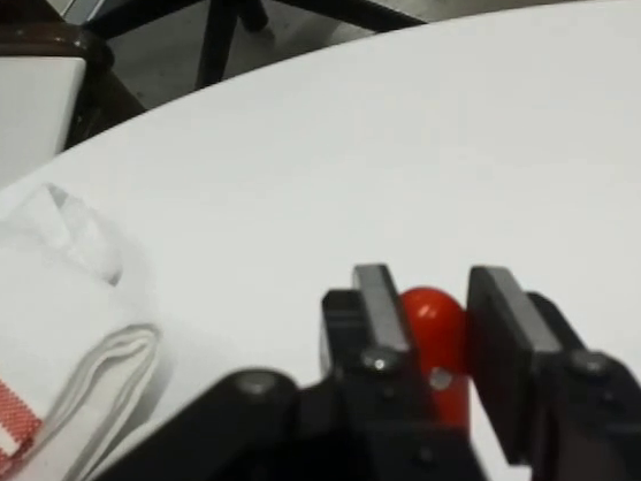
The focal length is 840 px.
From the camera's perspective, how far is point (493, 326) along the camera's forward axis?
15.7cm

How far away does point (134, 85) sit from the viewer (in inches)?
58.52

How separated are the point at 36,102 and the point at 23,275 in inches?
15.08

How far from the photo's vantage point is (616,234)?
0.30m

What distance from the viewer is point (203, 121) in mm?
381

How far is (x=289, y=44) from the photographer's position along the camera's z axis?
1.44 meters

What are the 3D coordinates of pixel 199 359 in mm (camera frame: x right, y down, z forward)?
(-47, 46, 322)

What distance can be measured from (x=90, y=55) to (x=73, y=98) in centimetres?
3.6

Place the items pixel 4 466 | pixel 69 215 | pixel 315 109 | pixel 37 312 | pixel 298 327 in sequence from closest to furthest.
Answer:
pixel 4 466 < pixel 37 312 < pixel 298 327 < pixel 69 215 < pixel 315 109

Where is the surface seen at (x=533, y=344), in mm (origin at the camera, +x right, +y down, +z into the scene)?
(34, 17, 140)

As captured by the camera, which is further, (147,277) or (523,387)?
(147,277)

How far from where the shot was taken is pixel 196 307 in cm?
33.4

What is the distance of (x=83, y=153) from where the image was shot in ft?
1.29

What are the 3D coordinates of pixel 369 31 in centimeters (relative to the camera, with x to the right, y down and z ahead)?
(8.0, -34.5, 139.5)

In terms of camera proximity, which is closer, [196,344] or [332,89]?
[196,344]

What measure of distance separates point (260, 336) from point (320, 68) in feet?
0.42

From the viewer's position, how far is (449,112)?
34.7 centimetres

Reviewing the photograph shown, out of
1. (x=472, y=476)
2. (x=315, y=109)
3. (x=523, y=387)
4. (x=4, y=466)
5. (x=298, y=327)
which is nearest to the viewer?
(x=472, y=476)

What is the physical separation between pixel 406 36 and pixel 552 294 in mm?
138

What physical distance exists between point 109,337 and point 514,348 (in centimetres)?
16.9

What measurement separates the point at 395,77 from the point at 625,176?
0.343 feet

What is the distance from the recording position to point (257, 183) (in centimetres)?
35.6

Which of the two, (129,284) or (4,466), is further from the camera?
(129,284)
